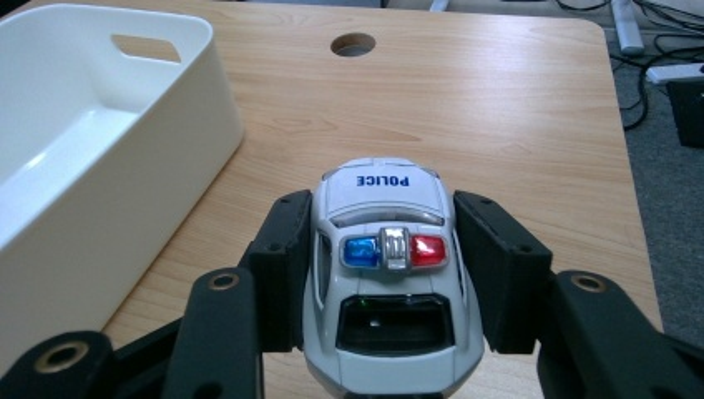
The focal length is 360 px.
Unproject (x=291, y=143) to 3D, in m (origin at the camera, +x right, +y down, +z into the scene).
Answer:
(-0.051, -0.047, 0.306)

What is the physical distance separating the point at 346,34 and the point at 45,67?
28.8 centimetres

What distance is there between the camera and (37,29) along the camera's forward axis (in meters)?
0.301

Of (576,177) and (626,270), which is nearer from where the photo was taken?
(626,270)

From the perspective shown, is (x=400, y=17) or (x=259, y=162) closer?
(x=259, y=162)

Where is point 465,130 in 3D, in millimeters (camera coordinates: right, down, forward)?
(94, -56, 297)

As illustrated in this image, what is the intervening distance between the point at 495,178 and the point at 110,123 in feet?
1.149

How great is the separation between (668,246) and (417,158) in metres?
0.963

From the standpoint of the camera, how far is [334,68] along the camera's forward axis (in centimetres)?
36.8

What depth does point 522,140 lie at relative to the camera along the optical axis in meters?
0.284

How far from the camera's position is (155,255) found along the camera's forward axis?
9.47 inches

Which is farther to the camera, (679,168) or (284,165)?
(679,168)

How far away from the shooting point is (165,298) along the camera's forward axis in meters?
0.229

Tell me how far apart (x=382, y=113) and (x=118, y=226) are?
217mm

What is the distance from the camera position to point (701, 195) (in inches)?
38.03

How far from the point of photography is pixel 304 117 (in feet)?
1.069

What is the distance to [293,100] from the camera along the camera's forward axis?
0.342 meters

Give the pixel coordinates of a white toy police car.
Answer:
[386,275]
